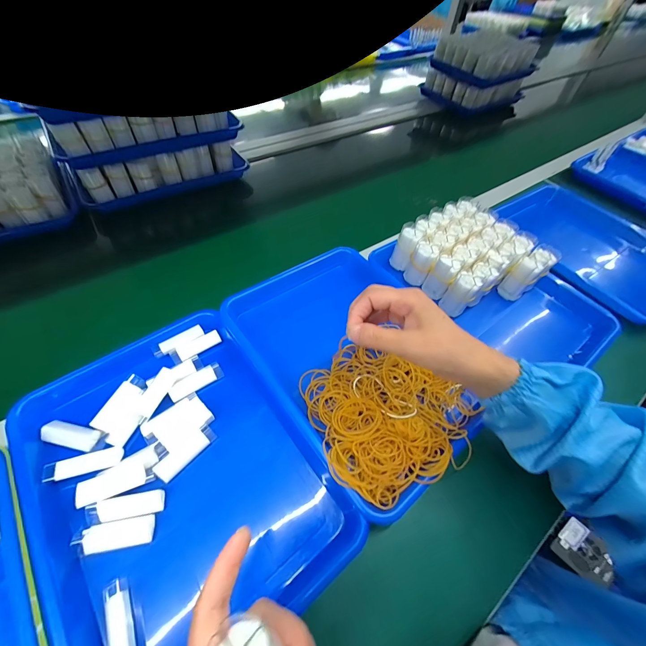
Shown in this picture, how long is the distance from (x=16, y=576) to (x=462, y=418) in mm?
439

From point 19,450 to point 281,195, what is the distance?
6.108 feet

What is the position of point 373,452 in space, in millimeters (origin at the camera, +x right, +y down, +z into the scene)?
(54, 139, 320)

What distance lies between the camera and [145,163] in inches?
22.31

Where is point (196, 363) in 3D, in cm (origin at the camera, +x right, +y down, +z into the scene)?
(-16.4, 5.3, 38.6)

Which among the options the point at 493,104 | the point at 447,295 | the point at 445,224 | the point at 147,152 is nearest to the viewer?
the point at 447,295

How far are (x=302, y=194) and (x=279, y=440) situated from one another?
5.632ft

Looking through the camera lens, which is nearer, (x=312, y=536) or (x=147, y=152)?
(x=312, y=536)

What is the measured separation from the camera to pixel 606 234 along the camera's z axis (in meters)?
0.715

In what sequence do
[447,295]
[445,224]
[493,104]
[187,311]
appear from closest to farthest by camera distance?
[447,295] → [445,224] → [187,311] → [493,104]

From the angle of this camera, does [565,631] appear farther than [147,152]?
No

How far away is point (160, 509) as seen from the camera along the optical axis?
29.5 centimetres

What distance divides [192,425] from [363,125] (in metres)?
1.322

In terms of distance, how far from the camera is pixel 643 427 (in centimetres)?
25.3

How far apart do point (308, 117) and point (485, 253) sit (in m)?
2.113

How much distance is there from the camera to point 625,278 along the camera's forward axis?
70.4 cm

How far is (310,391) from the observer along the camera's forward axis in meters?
0.371

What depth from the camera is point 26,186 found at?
19.33 inches

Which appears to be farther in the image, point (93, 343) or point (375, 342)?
point (93, 343)

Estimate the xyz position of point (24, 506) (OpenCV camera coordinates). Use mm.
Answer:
(-271, 166, 270)

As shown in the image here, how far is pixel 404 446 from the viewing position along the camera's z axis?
32.0 centimetres

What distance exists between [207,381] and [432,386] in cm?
28.2

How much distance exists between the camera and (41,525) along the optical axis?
0.267 m
